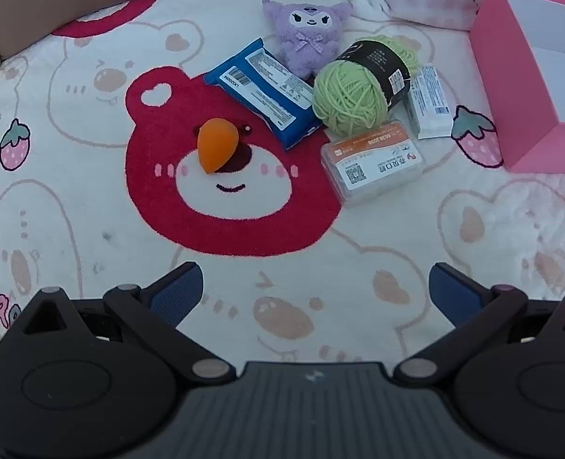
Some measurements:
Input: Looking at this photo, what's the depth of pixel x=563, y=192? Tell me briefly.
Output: 312 millimetres, roughly.
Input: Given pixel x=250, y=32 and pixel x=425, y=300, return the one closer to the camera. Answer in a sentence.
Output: Pixel x=425, y=300 is closer to the camera.
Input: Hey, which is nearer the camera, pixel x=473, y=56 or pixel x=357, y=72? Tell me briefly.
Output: Pixel x=357, y=72, I think.
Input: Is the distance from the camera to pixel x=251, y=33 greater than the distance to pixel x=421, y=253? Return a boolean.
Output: true
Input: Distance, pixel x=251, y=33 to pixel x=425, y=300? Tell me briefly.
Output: Best guess: 357 millimetres.
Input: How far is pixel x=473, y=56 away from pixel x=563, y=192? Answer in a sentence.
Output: It comes to 207 millimetres.
